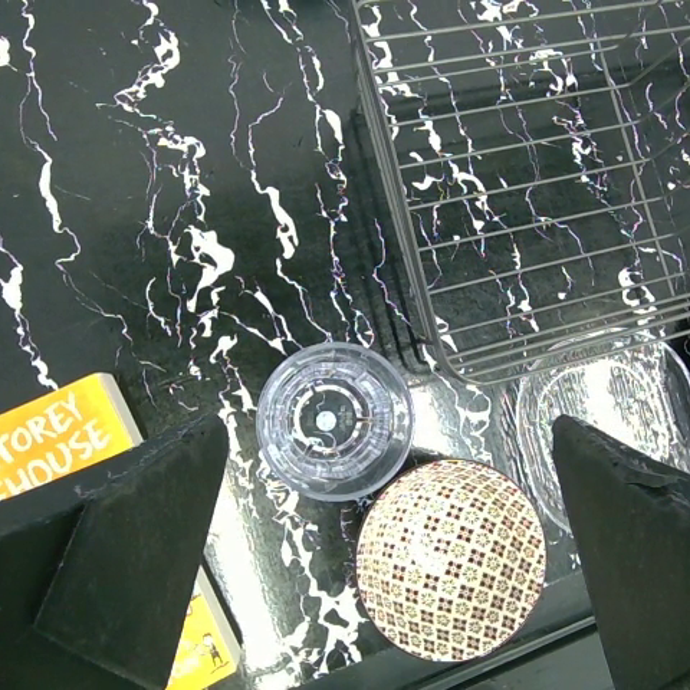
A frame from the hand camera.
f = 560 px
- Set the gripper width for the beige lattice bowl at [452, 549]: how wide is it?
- roughly 11.3cm
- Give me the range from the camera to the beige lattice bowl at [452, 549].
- roughly 31.5cm
